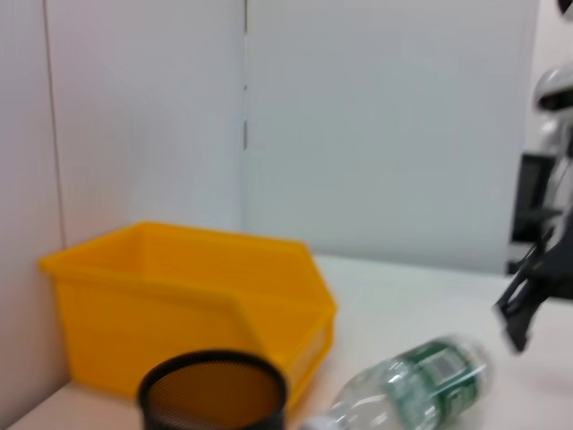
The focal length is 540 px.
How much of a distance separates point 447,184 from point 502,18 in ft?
0.766

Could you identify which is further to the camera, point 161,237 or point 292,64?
point 292,64

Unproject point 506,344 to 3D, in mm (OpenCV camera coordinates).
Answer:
(258, 145, 628)

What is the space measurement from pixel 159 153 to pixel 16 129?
25.2 cm

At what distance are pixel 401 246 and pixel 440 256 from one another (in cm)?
5.9

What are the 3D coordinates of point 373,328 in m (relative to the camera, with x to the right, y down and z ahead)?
(0.109, 0.130, 0.637)

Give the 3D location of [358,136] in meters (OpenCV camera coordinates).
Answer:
(0.115, -0.118, 0.798)

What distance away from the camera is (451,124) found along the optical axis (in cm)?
77.3

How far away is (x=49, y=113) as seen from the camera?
1.630 feet

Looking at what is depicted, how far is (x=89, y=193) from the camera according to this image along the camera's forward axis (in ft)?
1.880

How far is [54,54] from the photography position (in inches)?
19.31

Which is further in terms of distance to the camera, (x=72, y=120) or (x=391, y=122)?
(x=391, y=122)

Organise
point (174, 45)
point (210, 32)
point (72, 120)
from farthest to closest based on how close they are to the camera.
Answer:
point (210, 32)
point (174, 45)
point (72, 120)

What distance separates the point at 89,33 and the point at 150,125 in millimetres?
155

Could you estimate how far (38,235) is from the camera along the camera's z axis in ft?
1.639

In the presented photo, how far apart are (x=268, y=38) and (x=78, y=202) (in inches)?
15.09

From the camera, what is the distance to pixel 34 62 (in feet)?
1.539

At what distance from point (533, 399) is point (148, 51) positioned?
54.8 cm

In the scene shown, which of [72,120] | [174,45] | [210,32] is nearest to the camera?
[72,120]

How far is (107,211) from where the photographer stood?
0.608 m

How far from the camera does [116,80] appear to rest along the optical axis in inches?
23.08

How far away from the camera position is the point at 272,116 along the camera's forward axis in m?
0.816

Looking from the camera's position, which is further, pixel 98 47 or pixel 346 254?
pixel 346 254
